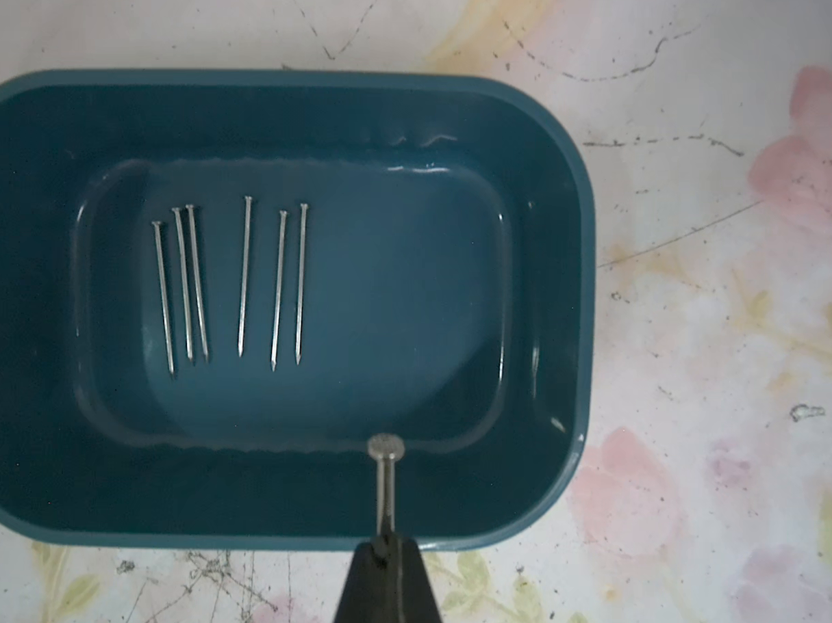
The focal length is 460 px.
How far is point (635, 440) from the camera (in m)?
0.24
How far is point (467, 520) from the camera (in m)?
0.18
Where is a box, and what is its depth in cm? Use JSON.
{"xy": [5, 277], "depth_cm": 19.3}
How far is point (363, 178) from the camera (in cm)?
22.9
